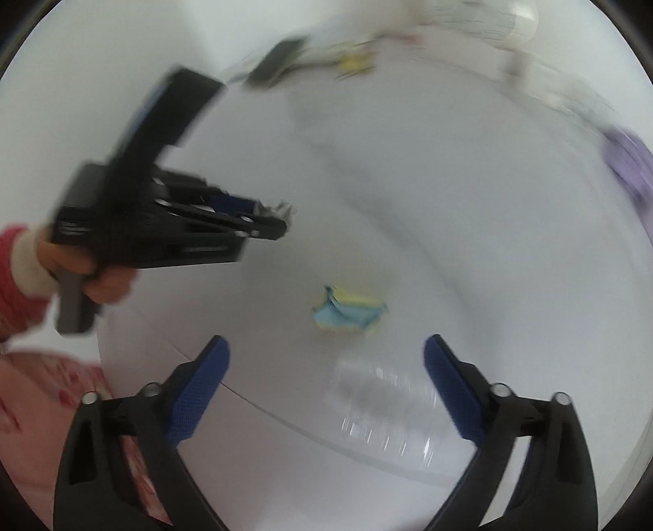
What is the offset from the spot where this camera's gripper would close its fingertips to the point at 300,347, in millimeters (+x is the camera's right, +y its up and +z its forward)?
(-24, -34, 90)

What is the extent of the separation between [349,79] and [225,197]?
327mm

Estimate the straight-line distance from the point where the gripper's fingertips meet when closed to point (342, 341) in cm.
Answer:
9.1

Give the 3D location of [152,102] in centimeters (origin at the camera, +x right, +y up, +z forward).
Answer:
(-6.9, 6.7, 6.5)

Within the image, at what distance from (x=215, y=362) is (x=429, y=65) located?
0.568 m

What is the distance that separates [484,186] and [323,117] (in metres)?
0.235

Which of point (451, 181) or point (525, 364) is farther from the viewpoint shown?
point (451, 181)

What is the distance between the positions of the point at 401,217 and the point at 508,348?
174mm

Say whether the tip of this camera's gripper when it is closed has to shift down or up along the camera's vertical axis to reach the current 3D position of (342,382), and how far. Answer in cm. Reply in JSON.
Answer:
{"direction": "down", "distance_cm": 6.1}

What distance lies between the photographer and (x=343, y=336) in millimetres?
217

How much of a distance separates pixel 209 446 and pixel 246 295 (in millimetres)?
171

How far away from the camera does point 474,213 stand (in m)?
0.236

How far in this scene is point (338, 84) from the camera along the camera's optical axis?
33.9cm

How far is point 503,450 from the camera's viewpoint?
0.041 m

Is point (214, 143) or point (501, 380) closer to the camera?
point (501, 380)

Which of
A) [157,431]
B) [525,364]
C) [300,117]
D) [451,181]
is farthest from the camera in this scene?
[300,117]

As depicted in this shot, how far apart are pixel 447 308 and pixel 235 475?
27.2 centimetres

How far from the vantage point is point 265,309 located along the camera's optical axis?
23.5 cm

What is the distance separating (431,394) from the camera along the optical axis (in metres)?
0.188

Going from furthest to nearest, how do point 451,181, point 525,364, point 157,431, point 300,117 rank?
point 300,117 → point 451,181 → point 525,364 → point 157,431

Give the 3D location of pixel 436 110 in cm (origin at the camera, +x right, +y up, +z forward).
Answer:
(16.5, 23.8, 29.5)

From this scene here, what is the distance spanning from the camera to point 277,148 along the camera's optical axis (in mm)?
302

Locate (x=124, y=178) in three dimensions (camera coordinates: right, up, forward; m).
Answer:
(-0.085, 0.038, 0.076)

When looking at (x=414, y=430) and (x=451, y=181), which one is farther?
(x=451, y=181)

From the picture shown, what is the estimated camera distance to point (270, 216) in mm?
213

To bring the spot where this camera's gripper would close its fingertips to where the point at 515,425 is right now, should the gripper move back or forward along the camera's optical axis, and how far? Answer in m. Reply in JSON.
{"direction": "back", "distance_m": 0.082}

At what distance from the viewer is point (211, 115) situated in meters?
0.364
